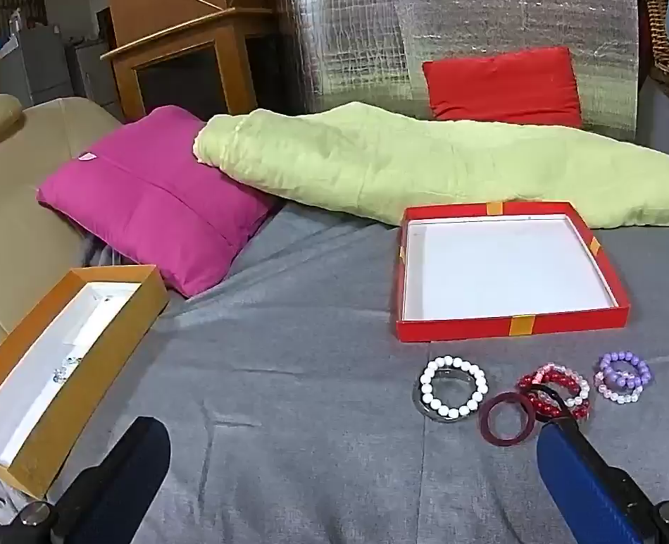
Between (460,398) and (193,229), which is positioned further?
(193,229)

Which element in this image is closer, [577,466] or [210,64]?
[577,466]

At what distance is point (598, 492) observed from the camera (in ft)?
0.223

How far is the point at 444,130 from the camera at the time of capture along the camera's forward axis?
881 millimetres

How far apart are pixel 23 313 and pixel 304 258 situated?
18.59 inches

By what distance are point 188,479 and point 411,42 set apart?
3.773ft

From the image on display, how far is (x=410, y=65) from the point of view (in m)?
1.109

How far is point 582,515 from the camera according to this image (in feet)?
0.240

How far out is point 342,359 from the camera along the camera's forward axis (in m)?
0.453

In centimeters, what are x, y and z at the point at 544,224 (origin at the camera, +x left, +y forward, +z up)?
(-32.3, 60.9, 7.7)

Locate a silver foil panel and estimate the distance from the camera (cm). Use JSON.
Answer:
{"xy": [458, 24], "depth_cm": 100.8}

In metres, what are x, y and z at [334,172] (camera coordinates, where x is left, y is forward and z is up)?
(0.001, 0.653, 0.152)

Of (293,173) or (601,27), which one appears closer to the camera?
(293,173)

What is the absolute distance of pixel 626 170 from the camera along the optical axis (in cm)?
59.5

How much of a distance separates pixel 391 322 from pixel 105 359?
14.00 inches

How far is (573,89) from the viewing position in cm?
94.6

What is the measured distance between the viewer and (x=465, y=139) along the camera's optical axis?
820mm

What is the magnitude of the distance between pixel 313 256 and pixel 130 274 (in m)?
0.281
